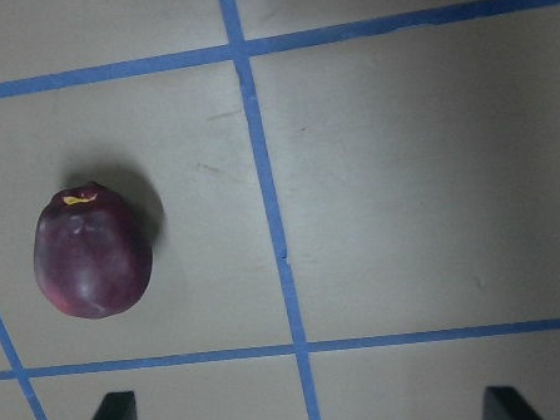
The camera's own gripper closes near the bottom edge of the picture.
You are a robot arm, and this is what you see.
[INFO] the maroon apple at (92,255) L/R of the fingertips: left
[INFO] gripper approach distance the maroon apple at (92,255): 0.206 meters
